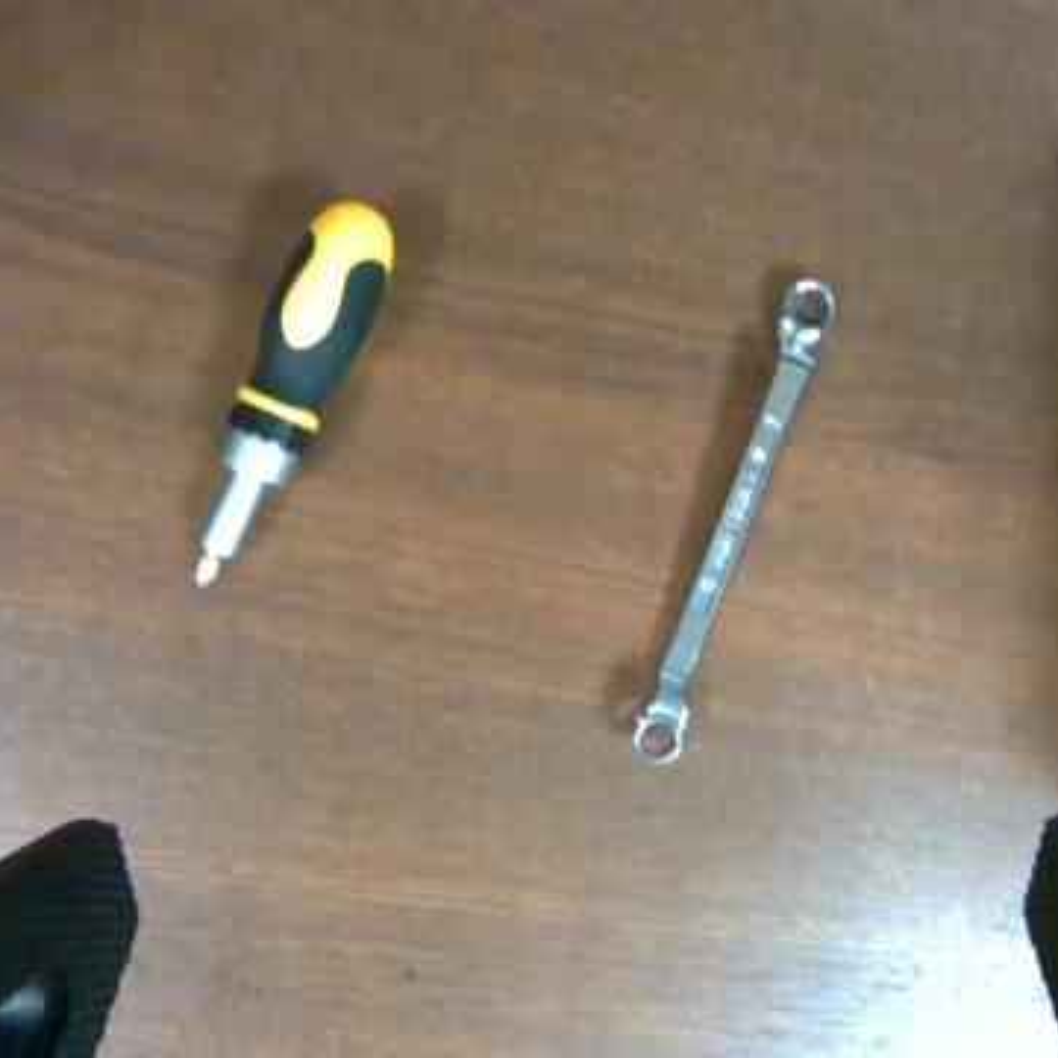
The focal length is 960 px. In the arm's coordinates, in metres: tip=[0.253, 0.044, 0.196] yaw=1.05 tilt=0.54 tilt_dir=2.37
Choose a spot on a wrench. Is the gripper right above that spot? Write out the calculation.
Wrench: pixel (659, 733)
Where the gripper would land: (483, 679)
Offset right in the picture ≈ 0.057 m
Offset up in the picture ≈ -0.018 m
Picture right, in the arm's axes = (cos(yaw), sin(yaw)) = (cos(1.05), sin(1.05)) = (0.498, 0.867)
Picture up, in the arm's axes = (-sin(yaw), cos(yaw)) = (-0.867, 0.498)
Move = offset right × picture right + offset up × picture up = 0.057 × (0.498, 0.867) + (-0.018) × (-0.867, 0.498) = (0.044, 0.040) m
Target = tip + move = (0.253, 0.044) + (0.044, 0.040) = (0.297, 0.084) m
Length of the move = √(0.044² + 0.040²) = 0.059 m
Lined up (within 0.02 m)? 0.059 ≥ 0.02, so no
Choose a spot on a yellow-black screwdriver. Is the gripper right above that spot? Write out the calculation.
Yellow-black screwdriver: pixel (321, 312)
Where the gripper would land: (483, 679)
Offset right in the picture ≈ -0.049 m
Offset up in the picture ≈ 0.106 m
Picture right, in the arm's axes = (cos(yaw), sin(yaw)) = (cos(1.05), sin(1.05)) = (0.498, 0.867)
Picture up, in the arm's axes = (-sin(yaw), cos(yaw)) = (-0.867, 0.498)
Move = offset right × picture right + offset up × picture up = -0.049 × (0.498, 0.867) + 0.106 × (-0.867, 0.498) = (-0.116, 0.010) m
Target = tip + move = (0.253, 0.044) + (-0.116, 0.010) = (0.137, 0.054) m
Length of the move = √((-0.116)² + 0.010²) = 0.116 m
Lined up (within 0.02 m)? 0.116 ≥ 0.02, so no
